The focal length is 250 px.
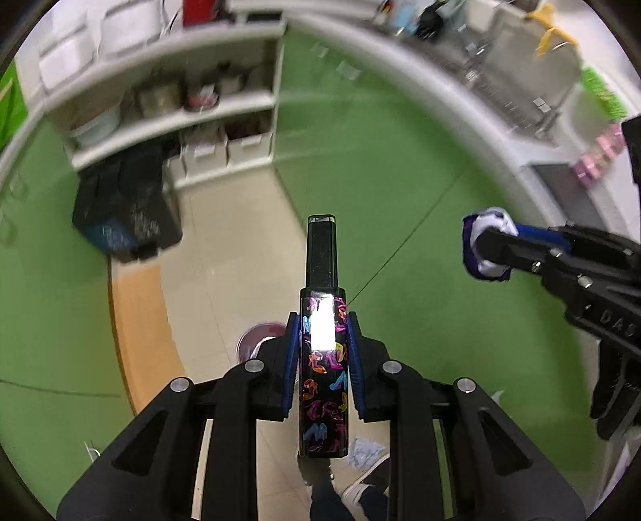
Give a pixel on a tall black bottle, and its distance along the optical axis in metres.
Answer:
(322, 360), 0.097 metres

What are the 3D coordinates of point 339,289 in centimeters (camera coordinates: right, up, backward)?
(0.9, -1.4, -11.8)

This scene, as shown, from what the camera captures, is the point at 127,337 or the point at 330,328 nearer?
the point at 330,328

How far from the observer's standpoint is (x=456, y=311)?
0.377m

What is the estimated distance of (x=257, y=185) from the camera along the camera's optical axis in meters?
1.179

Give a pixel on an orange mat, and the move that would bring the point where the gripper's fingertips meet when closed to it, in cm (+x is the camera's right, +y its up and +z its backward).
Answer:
(140, 328), offset (-71.9, -24.1, -64.0)

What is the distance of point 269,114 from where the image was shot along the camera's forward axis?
1103 mm

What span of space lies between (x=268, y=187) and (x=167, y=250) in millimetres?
579

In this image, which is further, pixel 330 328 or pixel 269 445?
pixel 269 445

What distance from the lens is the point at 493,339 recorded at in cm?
30.3

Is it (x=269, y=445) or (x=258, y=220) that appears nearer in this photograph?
(x=269, y=445)

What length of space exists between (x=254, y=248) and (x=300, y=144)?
0.471 metres

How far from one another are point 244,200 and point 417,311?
941mm

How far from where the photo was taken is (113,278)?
32.70 inches

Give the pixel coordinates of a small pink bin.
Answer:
(258, 341)

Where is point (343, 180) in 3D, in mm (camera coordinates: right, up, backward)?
(60, 203, -609)

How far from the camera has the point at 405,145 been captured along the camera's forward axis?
0.363 meters

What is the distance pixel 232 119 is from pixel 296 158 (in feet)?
1.701

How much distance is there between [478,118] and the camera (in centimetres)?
23.1

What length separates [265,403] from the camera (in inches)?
2.53
